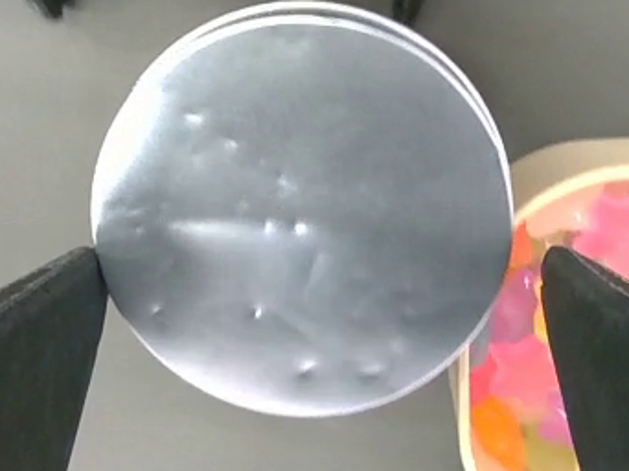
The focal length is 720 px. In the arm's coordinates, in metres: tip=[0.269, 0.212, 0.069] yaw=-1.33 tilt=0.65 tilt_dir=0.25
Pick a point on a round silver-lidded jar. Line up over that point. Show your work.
Round silver-lidded jar: at (302, 206)
Where the gripper would land: (324, 269)
Offset right in the picture ≈ -0.004 m
Offset up in the picture ≈ 0.016 m
Picture right, in the arm's axes = (cos(yaw), sin(yaw)) = (cos(-1.33), sin(-1.33)) = (0.238, -0.971)
Picture up, in the arm's axes = (-sin(yaw), cos(yaw)) = (0.971, 0.238)
Move = offset right * picture right + offset up * picture up = -0.004 * (0.238, -0.971) + 0.016 * (0.971, 0.238) = (0.015, 0.008) m
New position = tip + move = (0.269, 0.212) + (0.015, 0.008) = (0.284, 0.220) m
Length of the move = sqrt(0.015^2 + 0.008^2) = 0.017 m
Lined up before the move (within 0.02 m)? 0.017 < 0.02, so yes
